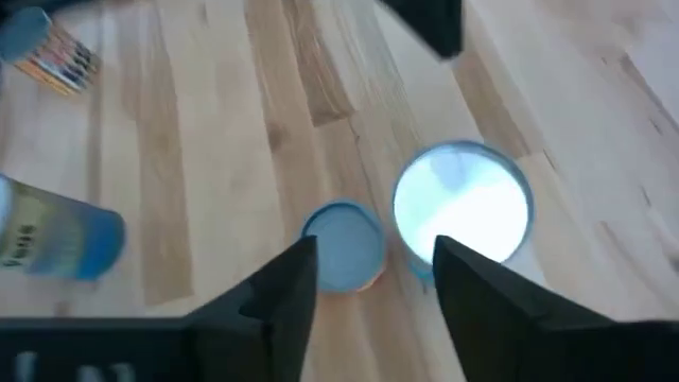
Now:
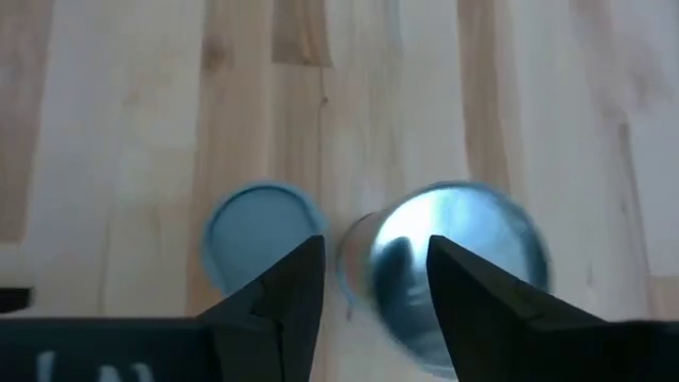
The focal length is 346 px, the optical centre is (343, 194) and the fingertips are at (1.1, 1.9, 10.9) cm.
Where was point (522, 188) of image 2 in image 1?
[542, 145]
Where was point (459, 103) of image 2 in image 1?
[461, 101]
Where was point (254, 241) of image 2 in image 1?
[332, 246]
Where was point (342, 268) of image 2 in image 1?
[408, 253]
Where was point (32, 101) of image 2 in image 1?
[181, 205]
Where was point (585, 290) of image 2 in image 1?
[645, 211]
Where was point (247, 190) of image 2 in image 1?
[317, 212]
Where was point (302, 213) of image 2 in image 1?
[360, 215]
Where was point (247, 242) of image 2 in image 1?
[328, 248]
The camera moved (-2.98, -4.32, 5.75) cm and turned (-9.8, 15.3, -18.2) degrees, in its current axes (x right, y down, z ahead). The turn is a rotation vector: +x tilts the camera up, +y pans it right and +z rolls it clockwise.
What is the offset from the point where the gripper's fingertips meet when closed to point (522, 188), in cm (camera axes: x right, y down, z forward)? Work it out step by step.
Same point in image 1: (542, 145)
Lens distortion: small
Corrected for the turn = (542, 145) rotated by (9.8, -15.3, 18.2) degrees = (451, 139)
Parallax in x = 451 - 522 = -71 px
Pixels from centre = 451 - 343 = 108 px
Depth = (focal length * move right - pixels from centre * move ahead) / parallax = (346 * (-2.98) - 108 * 5.75) / (-71) = (-1031.08 - 621) / (-71) = -1652.08 / (-71) = 23.3 cm
Right of the camera = (x - centre x) * depth / focal length = (522 - 343) * 23.3 / 346 = 12.1 cm
Down from the camera = (y - centre y) * depth / focal length = (188 - 194) * 23.3 / 346 = -0.4 cm
Offset = (right, down, depth) - fingertips = (12.1, -0.4, 23.3) - (1.1, 1.9, 10.9) = (11.0, -2.3, 12.4) cm
Between the fingers? no
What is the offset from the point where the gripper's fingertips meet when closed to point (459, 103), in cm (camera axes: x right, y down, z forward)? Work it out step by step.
Same point in image 1: (461, 101)
Lens distortion: small
Corrected for the turn = (461, 101) rotated by (9.8, -15.3, 18.2) degrees = (401, 71)
Parallax in x = 401 - 459 = -58 px
Pixels from centre = 401 - 343 = 58 px
Depth = (focal length * move right - pixels from centre * move ahead) / parallax = (346 * (-2.98) - 58 * 5.75) / (-58) = (-1031.08 - 333.5) / (-58) = -1364.58 / (-58) = 23.5 cm
Right of the camera = (x - centre x) * depth / focal length = (459 - 343) * 23.5 / 346 = 7.9 cm
Down from the camera = (y - centre y) * depth / focal length = (103 - 194) * 23.5 / 346 = -6.2 cm
Offset = (right, down, depth) - fingertips = (7.9, -6.2, 23.5) - (1.1, 1.9, 10.9) = (6.8, -8.1, 12.6) cm
Between the fingers? no
